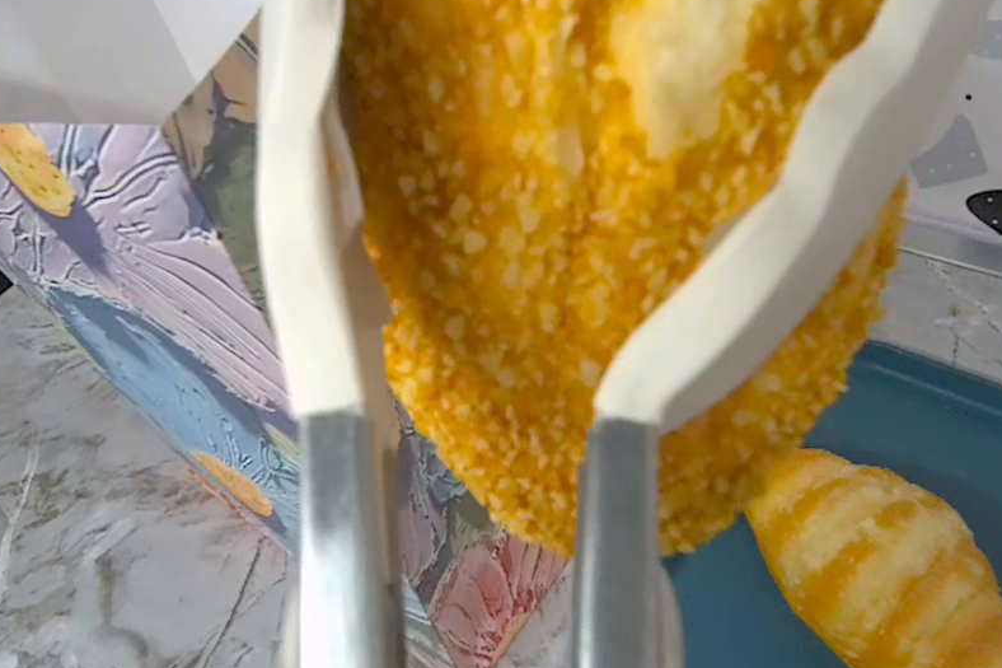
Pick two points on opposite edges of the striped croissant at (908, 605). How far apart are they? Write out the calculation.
Real size: about 6.2 cm
Endpoints: (846, 666), (974, 542)
Size in the image = sqrt((974 - 846)^2 + (666 - 542)^2) = 178 px
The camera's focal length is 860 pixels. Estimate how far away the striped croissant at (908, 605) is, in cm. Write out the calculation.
Distance from the camera = focal length * real size / size in the image = 860 * 6.2 / 178 = 30.0 cm
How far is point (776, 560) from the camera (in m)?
0.338
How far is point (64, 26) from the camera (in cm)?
33.5
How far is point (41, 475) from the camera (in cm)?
50.2
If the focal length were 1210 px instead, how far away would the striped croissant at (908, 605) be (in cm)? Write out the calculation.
Distance from the camera = focal length * real size / size in the image = 1210 * 6.2 / 178 = 42.1 cm
